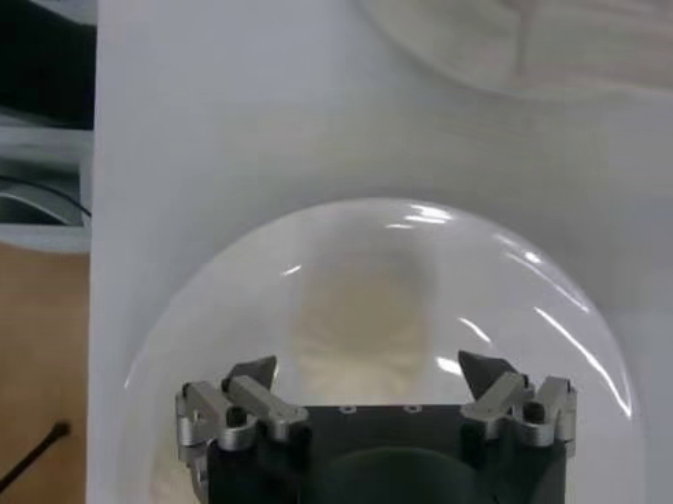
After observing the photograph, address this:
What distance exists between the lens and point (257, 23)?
28.5cm

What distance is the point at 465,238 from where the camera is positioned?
0.260 metres

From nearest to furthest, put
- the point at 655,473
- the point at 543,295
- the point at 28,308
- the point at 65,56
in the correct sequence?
the point at 543,295, the point at 655,473, the point at 65,56, the point at 28,308

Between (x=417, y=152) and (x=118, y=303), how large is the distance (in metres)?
0.210

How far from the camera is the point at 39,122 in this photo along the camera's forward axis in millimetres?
745

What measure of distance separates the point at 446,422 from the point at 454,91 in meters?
0.208

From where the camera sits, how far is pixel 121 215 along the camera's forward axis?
11.27 inches

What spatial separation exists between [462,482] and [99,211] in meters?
0.262

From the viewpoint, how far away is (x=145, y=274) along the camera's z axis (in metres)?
0.286

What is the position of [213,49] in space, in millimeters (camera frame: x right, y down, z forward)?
(-77, -126, 285)

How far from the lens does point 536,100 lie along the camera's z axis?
282 millimetres

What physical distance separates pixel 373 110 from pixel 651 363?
242 millimetres

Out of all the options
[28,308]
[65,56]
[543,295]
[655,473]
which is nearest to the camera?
[543,295]

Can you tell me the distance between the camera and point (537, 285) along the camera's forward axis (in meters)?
0.260

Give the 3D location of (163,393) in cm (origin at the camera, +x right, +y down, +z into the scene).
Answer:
(-10.1, 8.3, 26.5)

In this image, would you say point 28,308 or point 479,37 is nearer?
point 479,37

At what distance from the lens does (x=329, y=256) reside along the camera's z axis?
264 millimetres

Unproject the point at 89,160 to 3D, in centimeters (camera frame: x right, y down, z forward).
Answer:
(-42.9, -15.8, 79.6)

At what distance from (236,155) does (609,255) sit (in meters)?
0.245

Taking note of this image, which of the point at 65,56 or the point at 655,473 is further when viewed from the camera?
the point at 65,56

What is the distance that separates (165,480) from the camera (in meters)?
0.270

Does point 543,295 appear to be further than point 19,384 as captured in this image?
No

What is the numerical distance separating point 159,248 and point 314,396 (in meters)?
0.134
